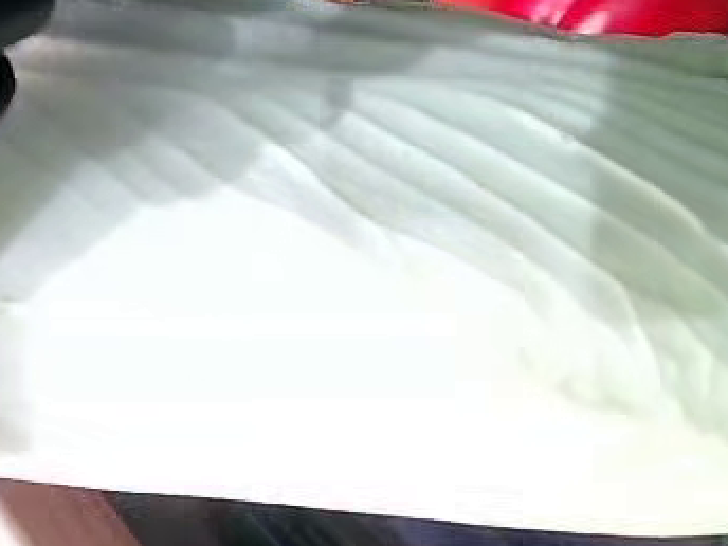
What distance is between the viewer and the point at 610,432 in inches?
4.13

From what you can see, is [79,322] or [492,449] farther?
[492,449]

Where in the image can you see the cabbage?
(464,312)

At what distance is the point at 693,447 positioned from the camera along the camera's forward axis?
0.110 meters

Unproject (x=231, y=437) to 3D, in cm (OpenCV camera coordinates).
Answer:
(-1.8, 2.3, 9.2)

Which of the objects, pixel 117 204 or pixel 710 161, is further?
pixel 710 161

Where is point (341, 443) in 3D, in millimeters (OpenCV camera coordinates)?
(-3, 24, 96)

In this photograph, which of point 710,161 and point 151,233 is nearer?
point 151,233

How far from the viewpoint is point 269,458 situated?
0.095m

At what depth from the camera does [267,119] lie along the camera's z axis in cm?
8.4

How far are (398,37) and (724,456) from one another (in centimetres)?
7.6

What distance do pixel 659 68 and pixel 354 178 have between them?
48 mm

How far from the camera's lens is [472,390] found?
0.328 feet

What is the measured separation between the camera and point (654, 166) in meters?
0.104

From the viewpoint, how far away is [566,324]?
4.00 inches

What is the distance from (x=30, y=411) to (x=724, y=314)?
95mm

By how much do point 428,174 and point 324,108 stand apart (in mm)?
16

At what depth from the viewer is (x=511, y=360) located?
0.337 ft
